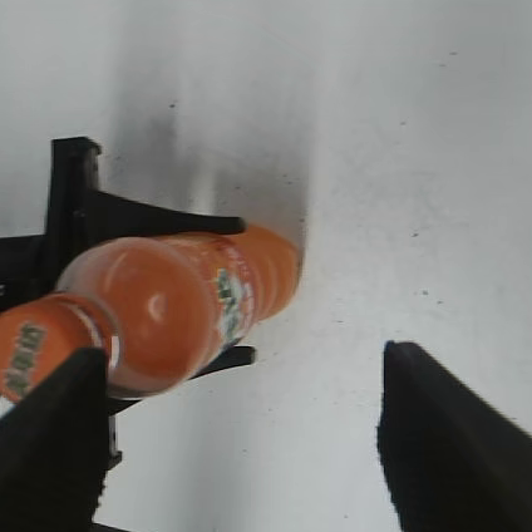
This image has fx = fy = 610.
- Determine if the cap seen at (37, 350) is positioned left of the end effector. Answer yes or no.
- yes
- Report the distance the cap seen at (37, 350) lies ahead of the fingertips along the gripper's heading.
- about 4.2 centimeters
